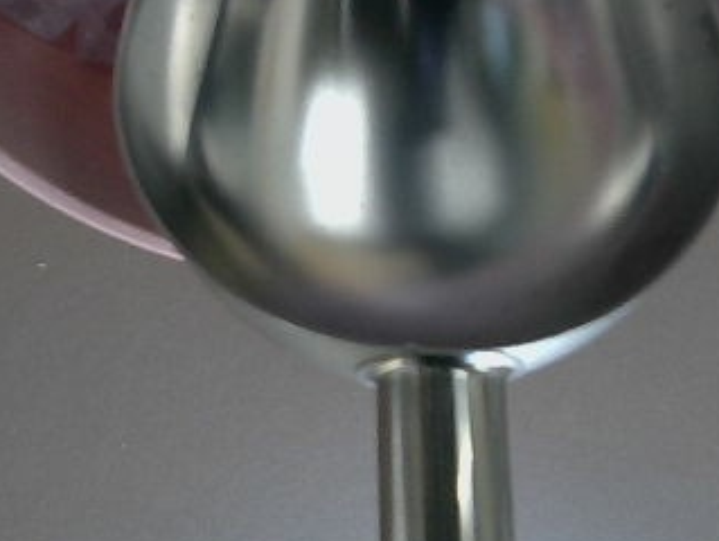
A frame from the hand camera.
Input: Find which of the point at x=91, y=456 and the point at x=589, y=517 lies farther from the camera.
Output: The point at x=589, y=517.
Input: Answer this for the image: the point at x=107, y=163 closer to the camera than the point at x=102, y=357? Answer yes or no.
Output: Yes.
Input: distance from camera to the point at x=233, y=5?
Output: 13.3 cm.
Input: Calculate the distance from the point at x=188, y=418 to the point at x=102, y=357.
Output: 3.3 cm.
